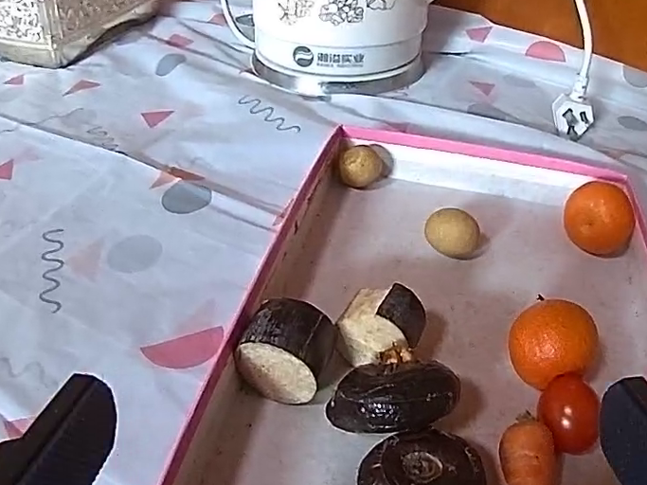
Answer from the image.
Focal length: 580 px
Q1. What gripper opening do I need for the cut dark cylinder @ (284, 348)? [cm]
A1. 3.3

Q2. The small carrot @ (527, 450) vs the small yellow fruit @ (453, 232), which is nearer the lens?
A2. small carrot

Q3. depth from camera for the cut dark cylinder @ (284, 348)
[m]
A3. 0.208

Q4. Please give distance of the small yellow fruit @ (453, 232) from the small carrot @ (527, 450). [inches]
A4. 5.2

